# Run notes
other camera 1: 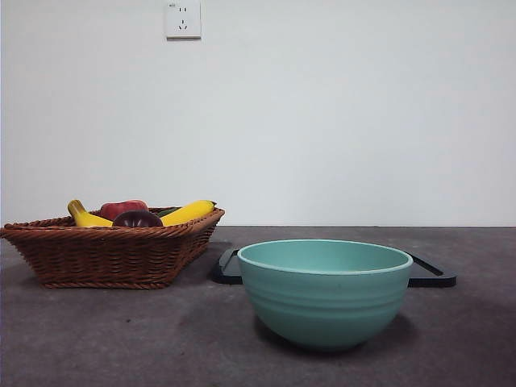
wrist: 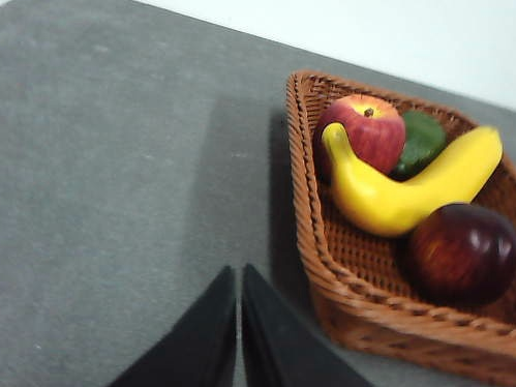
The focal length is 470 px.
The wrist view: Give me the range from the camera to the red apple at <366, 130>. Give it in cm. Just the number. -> 34.4
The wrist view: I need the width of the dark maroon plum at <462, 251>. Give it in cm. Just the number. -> 6.8
